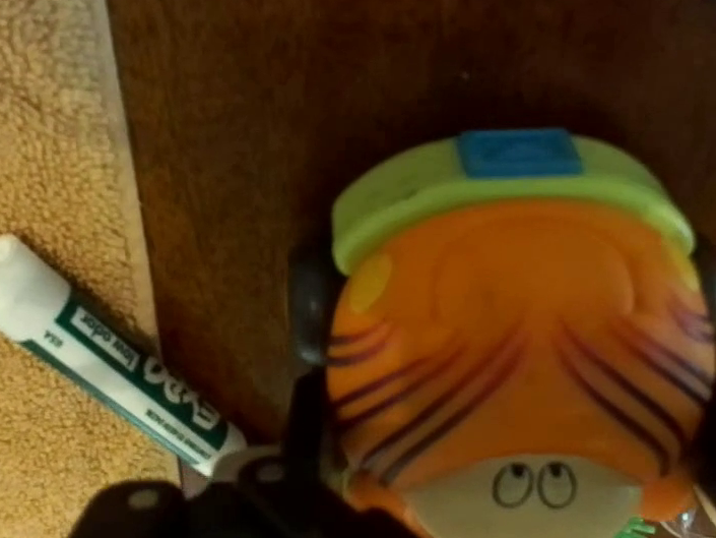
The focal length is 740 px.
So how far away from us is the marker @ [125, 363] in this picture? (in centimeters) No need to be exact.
19cm
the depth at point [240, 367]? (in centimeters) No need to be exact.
21cm
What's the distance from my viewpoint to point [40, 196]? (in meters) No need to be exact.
0.17m
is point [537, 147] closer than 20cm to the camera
yep
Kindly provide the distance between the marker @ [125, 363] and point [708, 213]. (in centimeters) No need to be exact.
15cm
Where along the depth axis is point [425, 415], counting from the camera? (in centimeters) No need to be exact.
13cm
